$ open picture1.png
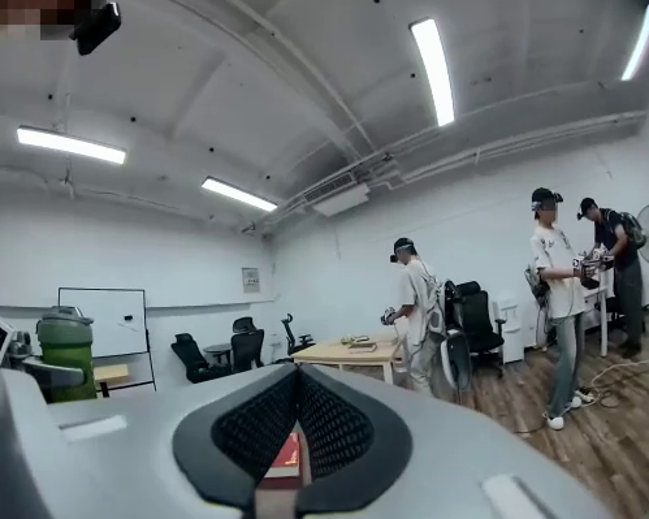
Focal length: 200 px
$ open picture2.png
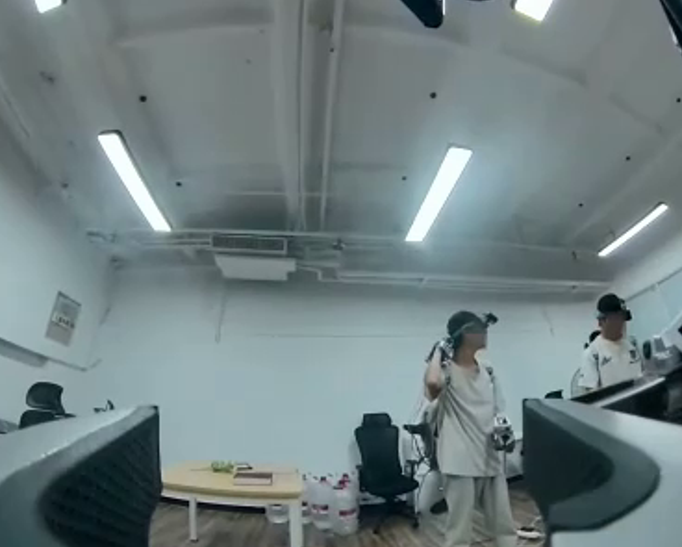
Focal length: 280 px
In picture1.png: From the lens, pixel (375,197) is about 3.5 metres away.
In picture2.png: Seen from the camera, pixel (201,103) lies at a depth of 2.1 metres.
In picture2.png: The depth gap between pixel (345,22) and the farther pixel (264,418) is 1.4 metres.
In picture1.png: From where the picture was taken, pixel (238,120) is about 2.0 metres away.
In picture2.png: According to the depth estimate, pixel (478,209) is 3.7 metres from the camera.
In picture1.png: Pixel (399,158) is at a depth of 3.1 metres.
